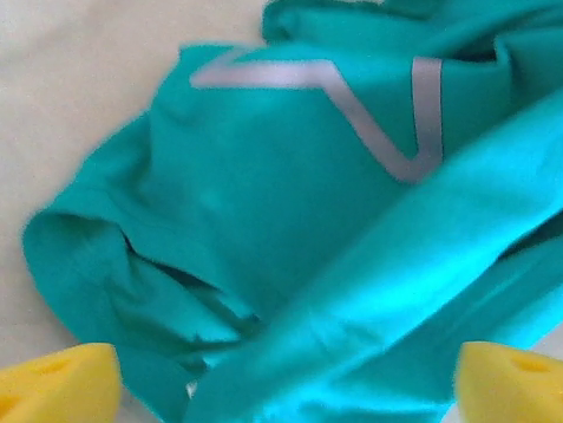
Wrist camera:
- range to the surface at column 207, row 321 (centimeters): 20
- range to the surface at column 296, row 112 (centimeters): 22
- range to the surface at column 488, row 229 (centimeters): 15
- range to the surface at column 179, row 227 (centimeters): 21
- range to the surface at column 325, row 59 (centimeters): 22
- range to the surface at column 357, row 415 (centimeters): 16
